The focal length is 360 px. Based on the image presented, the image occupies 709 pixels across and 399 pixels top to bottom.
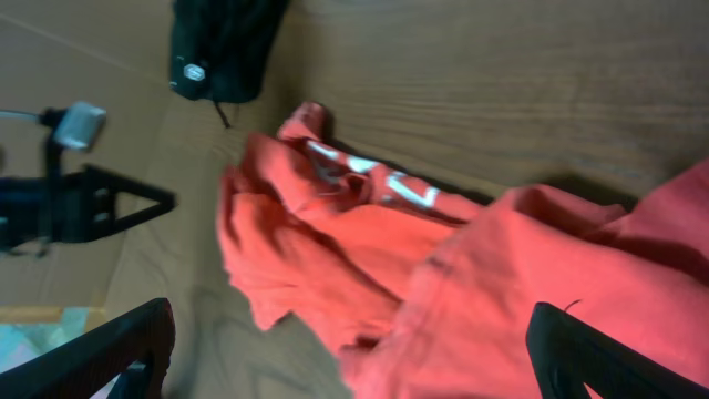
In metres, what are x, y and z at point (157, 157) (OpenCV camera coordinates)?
(-0.469, -0.097, 0.867)

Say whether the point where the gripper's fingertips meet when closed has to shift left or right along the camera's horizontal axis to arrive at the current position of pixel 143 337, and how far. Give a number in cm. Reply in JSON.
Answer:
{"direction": "left", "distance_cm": 4.8}

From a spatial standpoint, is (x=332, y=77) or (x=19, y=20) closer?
(x=332, y=77)

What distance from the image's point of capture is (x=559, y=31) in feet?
0.770

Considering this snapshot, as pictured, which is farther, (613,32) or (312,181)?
(312,181)

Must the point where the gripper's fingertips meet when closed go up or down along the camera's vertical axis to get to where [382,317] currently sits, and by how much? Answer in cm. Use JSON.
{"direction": "down", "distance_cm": 5.0}

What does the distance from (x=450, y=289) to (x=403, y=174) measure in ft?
0.362

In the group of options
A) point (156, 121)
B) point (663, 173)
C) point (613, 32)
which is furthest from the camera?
point (156, 121)

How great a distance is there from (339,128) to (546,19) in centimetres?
20.6

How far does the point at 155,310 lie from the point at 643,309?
182 mm

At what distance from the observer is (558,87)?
22.7 cm

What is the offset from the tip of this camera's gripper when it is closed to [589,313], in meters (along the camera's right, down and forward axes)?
(0.113, 0.020, 0.074)

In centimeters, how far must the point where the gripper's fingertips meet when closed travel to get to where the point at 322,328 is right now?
22.2

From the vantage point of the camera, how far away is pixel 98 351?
6.8cm

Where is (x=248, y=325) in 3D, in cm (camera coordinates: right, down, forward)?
(-11.8, 14.7, 41.4)

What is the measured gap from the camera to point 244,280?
1.185ft

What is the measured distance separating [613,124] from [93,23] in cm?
94.8

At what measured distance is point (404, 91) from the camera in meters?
0.324

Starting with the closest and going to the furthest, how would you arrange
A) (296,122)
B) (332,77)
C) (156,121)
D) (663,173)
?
1. (663,173)
2. (296,122)
3. (332,77)
4. (156,121)

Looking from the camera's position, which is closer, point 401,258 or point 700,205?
point 700,205

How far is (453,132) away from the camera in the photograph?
27.5 centimetres

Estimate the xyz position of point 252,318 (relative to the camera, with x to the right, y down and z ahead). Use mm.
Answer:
(-114, 138, 411)

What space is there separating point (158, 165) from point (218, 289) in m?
0.493

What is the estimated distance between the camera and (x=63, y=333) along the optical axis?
0.872m

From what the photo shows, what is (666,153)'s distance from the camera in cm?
18.1

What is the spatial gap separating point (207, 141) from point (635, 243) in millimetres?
632

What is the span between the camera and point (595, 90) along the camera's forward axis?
211 millimetres
